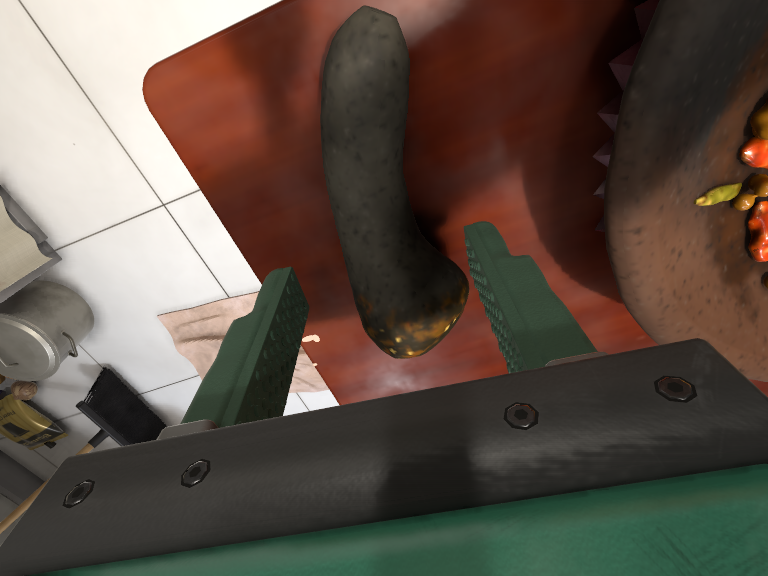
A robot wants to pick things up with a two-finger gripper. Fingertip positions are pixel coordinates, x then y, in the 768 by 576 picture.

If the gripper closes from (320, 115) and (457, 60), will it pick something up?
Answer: No

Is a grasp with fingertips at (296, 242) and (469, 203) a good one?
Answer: Yes

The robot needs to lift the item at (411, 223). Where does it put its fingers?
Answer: [[311, 213], [434, 174]]

